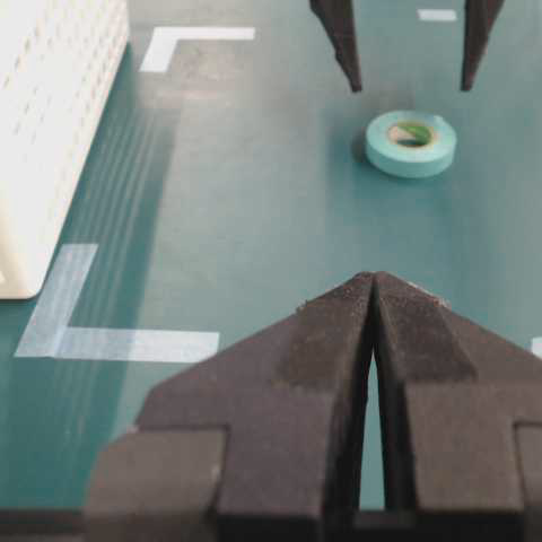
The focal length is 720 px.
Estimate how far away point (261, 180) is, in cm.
41.5
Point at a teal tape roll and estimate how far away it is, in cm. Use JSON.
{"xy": [410, 143], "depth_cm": 44.7}
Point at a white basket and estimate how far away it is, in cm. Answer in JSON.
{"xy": [61, 45], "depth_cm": 36.3}
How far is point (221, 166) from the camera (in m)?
0.423
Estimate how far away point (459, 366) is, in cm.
9.0
